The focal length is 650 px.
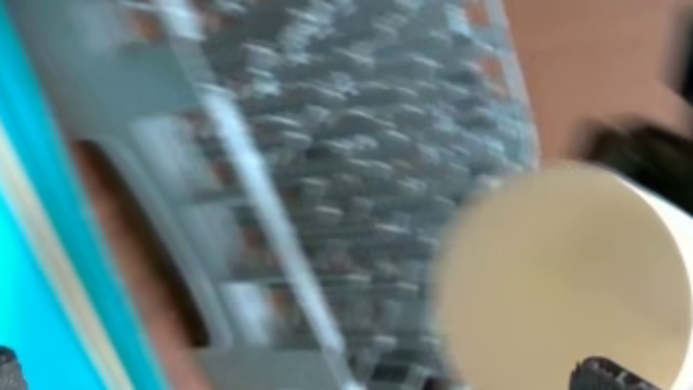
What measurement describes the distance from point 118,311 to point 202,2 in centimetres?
20.5

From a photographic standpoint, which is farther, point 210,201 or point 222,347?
point 222,347

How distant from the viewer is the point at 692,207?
0.845ft

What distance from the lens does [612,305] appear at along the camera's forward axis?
0.603 feet

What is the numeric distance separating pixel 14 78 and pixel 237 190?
12.0 cm

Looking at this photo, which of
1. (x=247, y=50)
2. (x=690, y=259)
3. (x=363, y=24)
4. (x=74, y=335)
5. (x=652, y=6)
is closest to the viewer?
(x=690, y=259)

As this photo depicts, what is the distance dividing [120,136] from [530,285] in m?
0.220

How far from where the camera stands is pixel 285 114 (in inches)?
19.02

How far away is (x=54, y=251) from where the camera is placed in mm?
319

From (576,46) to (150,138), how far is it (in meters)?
0.740

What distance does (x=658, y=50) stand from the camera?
0.869m

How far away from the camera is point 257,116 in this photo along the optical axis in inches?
17.98

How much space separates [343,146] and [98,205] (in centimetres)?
23.3

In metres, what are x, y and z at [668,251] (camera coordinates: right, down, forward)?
(0.084, 0.015, 0.178)

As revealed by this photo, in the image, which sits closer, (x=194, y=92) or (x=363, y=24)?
(x=194, y=92)

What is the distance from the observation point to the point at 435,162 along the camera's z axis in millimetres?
632

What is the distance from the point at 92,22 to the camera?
285 millimetres

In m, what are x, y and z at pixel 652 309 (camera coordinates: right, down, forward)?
(0.080, 0.030, 0.179)

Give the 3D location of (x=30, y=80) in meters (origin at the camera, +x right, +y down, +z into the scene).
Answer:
(-0.155, -0.056, 0.303)

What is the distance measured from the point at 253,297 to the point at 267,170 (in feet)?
0.397

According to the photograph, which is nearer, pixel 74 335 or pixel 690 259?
pixel 690 259

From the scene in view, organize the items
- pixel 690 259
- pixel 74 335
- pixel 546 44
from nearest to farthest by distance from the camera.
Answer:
pixel 690 259, pixel 74 335, pixel 546 44

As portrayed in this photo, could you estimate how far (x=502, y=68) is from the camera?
2.433 ft
